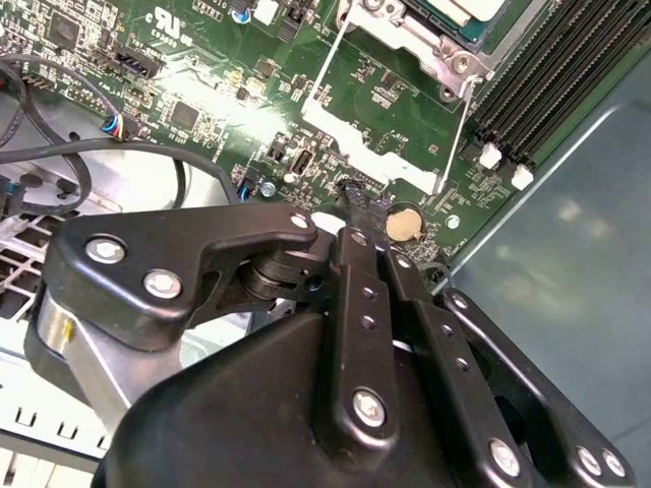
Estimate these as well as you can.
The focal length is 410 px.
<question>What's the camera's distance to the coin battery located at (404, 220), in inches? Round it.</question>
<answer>8 in</answer>
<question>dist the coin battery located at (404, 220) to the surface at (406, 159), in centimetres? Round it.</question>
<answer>3 cm</answer>
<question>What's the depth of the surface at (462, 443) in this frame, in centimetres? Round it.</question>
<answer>7 cm</answer>
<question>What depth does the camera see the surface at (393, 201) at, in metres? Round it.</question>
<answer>0.21 m</answer>
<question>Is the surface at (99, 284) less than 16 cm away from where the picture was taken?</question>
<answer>yes</answer>
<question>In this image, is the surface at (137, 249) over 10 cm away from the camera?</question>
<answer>no</answer>
